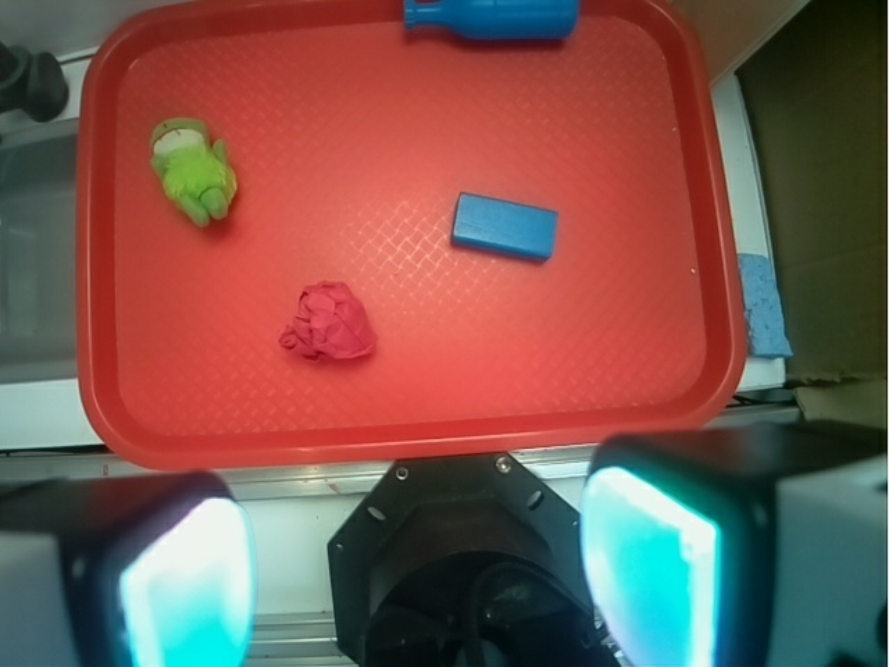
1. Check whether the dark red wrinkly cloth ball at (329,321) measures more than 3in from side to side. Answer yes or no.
no
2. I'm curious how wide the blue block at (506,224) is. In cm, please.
3.1cm
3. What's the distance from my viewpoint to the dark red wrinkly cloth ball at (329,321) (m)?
0.238m
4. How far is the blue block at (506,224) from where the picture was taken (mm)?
269mm
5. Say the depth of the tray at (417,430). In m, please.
0.267m
